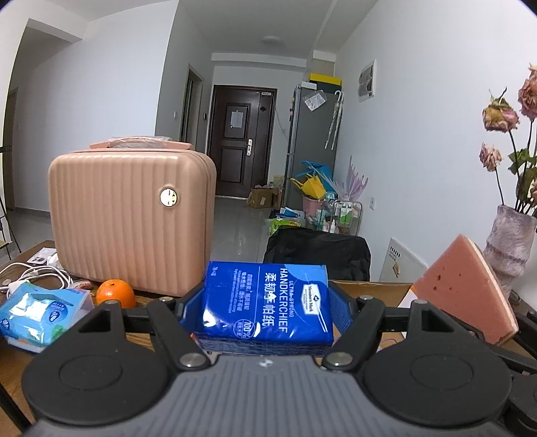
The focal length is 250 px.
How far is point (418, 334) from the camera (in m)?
0.07
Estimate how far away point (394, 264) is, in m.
1.32
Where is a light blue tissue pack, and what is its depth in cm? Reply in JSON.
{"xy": [58, 310], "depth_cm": 22.0}
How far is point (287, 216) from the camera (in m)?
2.84
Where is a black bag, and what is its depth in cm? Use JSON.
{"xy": [345, 255], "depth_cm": 114.9}
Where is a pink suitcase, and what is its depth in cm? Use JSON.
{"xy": [131, 214], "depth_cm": 33.6}
